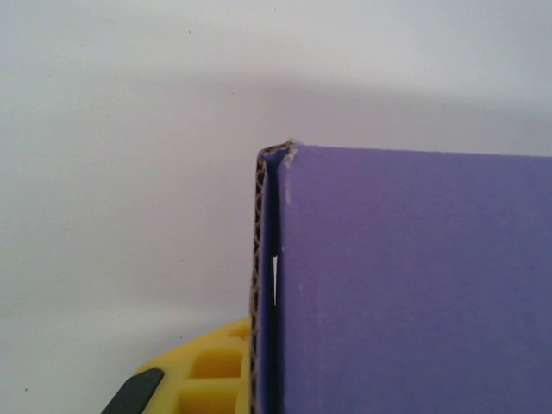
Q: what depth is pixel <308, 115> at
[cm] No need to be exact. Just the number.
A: 25
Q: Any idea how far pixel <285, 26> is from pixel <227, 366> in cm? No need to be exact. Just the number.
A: 27
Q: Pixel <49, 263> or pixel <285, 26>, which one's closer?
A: pixel <49, 263>
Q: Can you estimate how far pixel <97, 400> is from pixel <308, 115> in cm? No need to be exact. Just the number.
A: 21
